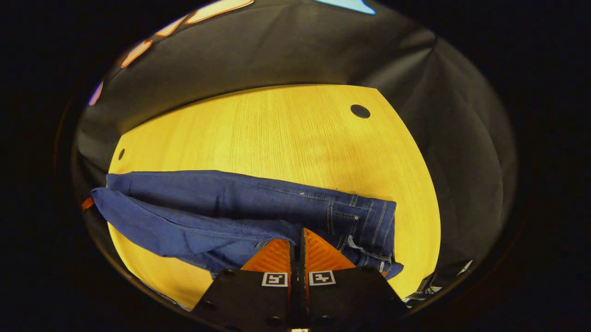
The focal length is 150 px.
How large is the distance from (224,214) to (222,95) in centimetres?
34.3

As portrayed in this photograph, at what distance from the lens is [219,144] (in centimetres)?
25.5

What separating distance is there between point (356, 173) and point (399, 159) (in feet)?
0.40

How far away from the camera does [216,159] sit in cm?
24.2

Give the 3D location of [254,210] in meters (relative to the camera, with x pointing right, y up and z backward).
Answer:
(-0.060, -0.068, -0.201)

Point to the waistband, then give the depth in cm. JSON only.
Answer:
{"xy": [369, 235], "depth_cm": 18.0}

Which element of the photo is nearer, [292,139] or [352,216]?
[352,216]

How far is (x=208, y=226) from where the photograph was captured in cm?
16.1

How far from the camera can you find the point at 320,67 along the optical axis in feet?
0.95

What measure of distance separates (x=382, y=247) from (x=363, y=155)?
0.625 feet

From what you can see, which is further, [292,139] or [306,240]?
[292,139]

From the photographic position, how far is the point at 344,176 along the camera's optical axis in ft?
0.78

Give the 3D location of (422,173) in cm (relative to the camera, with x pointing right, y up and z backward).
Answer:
(29.2, -0.9, -24.5)

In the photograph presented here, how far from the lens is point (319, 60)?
0.869 ft

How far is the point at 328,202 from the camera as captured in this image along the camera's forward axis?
20.6 centimetres

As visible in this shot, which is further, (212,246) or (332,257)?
(212,246)

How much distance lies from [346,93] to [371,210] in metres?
0.34

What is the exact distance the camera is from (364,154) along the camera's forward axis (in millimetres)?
259
